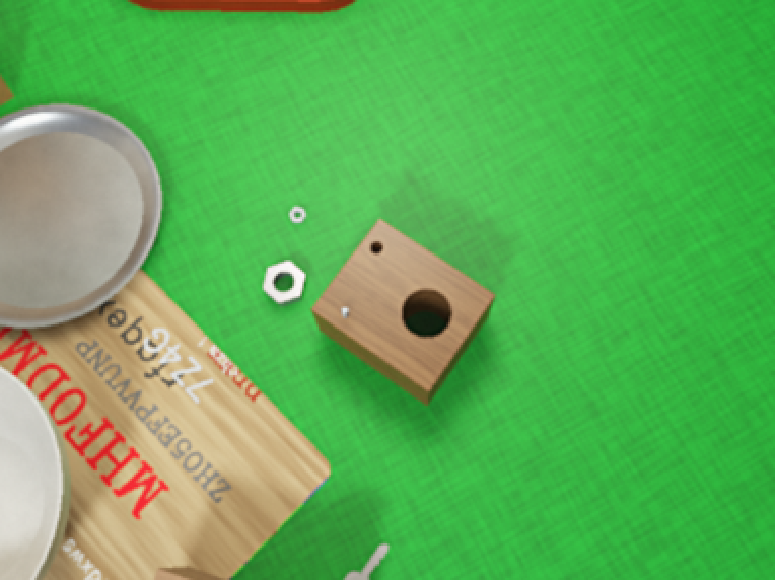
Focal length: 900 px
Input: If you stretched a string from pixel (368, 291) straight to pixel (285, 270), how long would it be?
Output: 8.0 cm
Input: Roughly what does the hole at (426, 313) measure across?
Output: 3.2 cm
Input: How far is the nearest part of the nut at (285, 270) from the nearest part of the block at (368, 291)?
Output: 2.3 cm
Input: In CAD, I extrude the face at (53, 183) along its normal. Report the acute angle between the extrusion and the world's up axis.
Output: 0 degrees
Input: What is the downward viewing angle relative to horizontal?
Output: 74 degrees
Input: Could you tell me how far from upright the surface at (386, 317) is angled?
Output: 90 degrees
